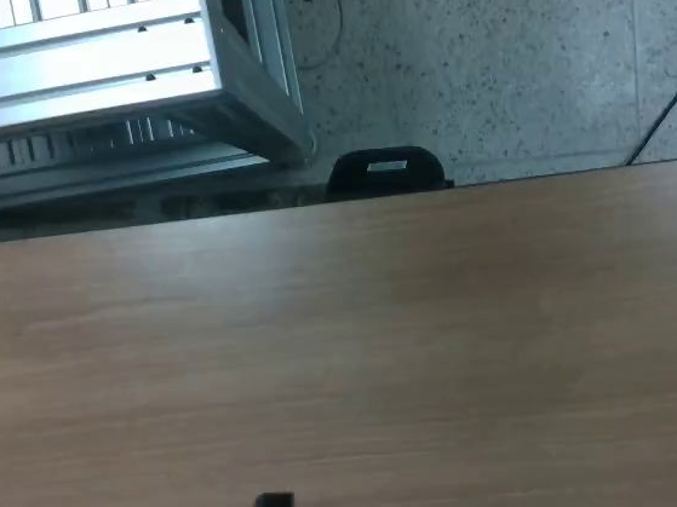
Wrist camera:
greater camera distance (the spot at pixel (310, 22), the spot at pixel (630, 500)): The spot at pixel (310, 22)
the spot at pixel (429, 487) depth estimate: 21 inches
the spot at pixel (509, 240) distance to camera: 20 inches
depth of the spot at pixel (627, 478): 21 inches
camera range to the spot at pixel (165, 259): 21 inches
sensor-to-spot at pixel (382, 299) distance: 21 inches
